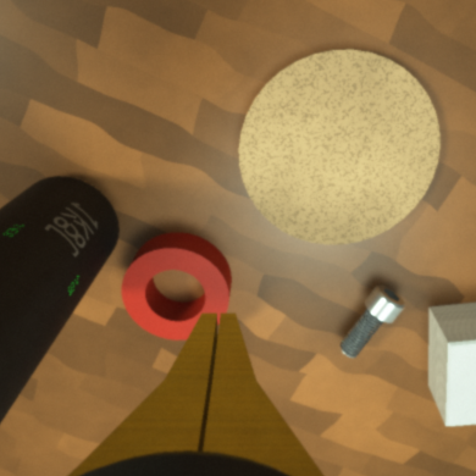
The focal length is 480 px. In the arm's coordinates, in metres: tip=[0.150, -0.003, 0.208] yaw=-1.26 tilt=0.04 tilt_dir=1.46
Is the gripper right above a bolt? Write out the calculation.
Bolt: at (372, 319)
Where the gripper would land: (239, 197)
Error right in the picture ≈ 0.073 m
Error up in the picture ≈ -0.063 m
Picture right, in the arm's axes = (cos(yaw), sin(yaw)) = (cos(-1.26), sin(-1.26)) = (0.306, -0.952)
Picture up, in the arm's axes = (-sin(yaw), cos(yaw)) = (0.952, 0.306)
Move = error right * picture right + error up * picture up = 0.073 * (0.306, -0.952) + (-0.063) * (0.952, 0.306) = (-0.038, -0.089) m
Goal = tip + move = (0.150, -0.003) + (-0.038, -0.089) = (0.112, -0.092) m
Length of the move = sqrt((-0.038)^2 + (-0.089)^2) = 0.097 m
Lined up (within 0.02 m)? 0.097 >= 0.02, so no
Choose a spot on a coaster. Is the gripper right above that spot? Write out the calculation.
Coaster: at (339, 147)
Where the gripper would land: (239, 197)
Error right in the picture ≈ 0.049 m
Error up in the picture ≈ 0.029 m
Picture right, in the arm's axes = (cos(yaw), sin(yaw)) = (cos(-1.26), sin(-1.26)) = (0.306, -0.952)
Picture up, in the arm's axes = (-sin(yaw), cos(yaw)) = (0.952, 0.306)
Move = error right * picture right + error up * picture up = 0.049 * (0.306, -0.952) + 0.029 * (0.952, 0.306) = (0.043, -0.038) m
Goal = tip + move = (0.150, -0.003) + (0.043, -0.038) = (0.193, -0.041) m
Length of the move = sqrt(0.043^2 + (-0.038)^2) = 0.057 m
Lined up (within 0.02 m)? 0.057 >= 0.02, so no
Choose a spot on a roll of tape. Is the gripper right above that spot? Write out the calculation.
Roll of tape: at (162, 308)
Where the gripper would land: (239, 197)
Error right in the picture ≈ -0.042 m
Error up in the picture ≈ -0.062 m
Picture right, in the arm's axes = (cos(yaw), sin(yaw)) = (cos(-1.26), sin(-1.26)) = (0.306, -0.952)
Picture up, in the arm's axes = (-sin(yaw), cos(yaw)) = (0.952, 0.306)
Move = error right * picture right + error up * picture up = -0.042 * (0.306, -0.952) + (-0.062) * (0.952, 0.306) = (-0.072, 0.021) m
Goal = tip + move = (0.150, -0.003) + (-0.072, 0.021) = (0.078, 0.018) m
Length of the move = sqrt((-0.072)^2 + 0.021^2) = 0.075 m
Lined up (within 0.02 m)? 0.075 >= 0.02, so no
